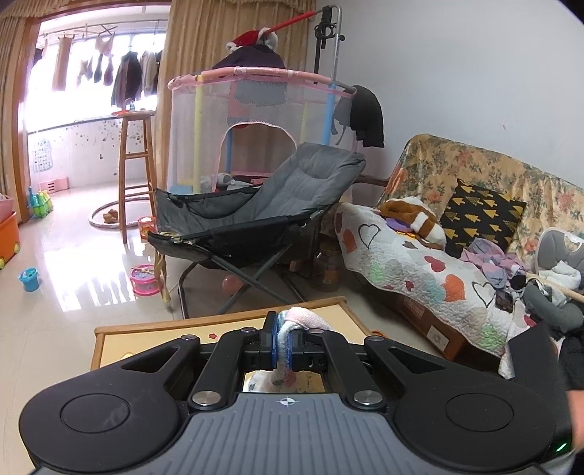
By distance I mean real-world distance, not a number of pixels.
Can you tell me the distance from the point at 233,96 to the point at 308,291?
124.2 cm

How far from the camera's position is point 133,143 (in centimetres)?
379.6

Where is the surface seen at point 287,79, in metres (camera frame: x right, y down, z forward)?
(-0.022, -0.968, 1.342)

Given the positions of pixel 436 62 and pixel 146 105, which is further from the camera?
pixel 146 105

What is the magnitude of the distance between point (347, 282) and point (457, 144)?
3.810ft

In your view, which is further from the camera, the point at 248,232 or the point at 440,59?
the point at 440,59

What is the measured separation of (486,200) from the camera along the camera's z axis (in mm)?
1151

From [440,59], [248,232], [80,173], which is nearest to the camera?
[248,232]

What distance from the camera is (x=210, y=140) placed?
4.900 ft

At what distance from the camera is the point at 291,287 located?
160.3 centimetres

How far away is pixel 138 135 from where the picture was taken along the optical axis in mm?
3804

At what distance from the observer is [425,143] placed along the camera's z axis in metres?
1.59

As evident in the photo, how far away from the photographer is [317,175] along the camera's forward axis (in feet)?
4.11

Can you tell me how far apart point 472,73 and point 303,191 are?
1.50 meters

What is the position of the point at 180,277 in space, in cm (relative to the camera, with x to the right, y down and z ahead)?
(-64.1, 16.4, 149.1)

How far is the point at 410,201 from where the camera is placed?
56.24 inches

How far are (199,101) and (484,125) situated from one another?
1.79m

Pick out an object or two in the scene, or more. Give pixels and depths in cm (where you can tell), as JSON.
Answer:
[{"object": "grey folding chair", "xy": [256, 212]}, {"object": "heart quilt", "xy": [420, 263], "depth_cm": 106.8}]
